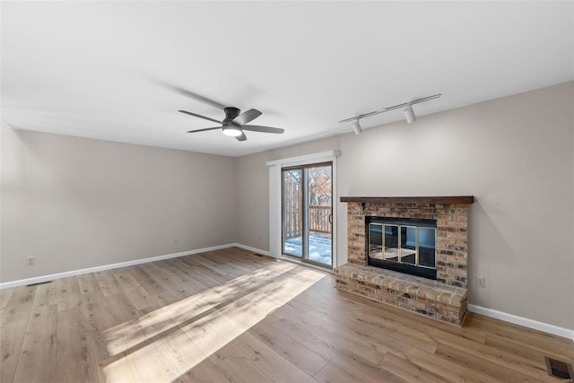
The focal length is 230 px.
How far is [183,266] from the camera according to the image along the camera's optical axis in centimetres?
468

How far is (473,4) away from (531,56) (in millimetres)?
1013

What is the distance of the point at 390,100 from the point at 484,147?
128cm

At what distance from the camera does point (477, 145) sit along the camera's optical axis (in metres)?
2.84

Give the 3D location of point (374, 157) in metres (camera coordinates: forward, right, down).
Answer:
(3.74, 1.41, -0.55)

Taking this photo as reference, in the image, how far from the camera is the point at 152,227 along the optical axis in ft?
16.7

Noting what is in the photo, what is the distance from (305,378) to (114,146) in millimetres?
5151

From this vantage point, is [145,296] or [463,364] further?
[145,296]

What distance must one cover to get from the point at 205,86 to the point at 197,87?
0.30 ft

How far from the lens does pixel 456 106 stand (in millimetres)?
2924

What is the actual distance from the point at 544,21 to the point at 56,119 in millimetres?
5308

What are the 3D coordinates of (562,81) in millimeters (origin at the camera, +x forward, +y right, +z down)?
(2301, 2728, -1091)

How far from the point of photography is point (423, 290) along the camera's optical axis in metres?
2.79

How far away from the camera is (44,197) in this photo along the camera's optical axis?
157 inches

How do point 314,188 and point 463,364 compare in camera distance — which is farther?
point 314,188

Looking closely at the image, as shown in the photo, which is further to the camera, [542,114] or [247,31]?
[542,114]

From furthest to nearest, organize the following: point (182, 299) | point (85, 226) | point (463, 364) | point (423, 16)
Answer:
point (85, 226)
point (182, 299)
point (463, 364)
point (423, 16)

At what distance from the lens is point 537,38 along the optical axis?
165cm

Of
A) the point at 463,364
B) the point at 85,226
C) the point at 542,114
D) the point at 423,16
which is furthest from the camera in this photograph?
the point at 85,226

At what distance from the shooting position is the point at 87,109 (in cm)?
296

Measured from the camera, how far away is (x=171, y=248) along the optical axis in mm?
5352

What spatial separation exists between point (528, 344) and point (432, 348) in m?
0.94

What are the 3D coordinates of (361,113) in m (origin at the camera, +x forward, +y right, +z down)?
(3.16, 1.02, -1.06)
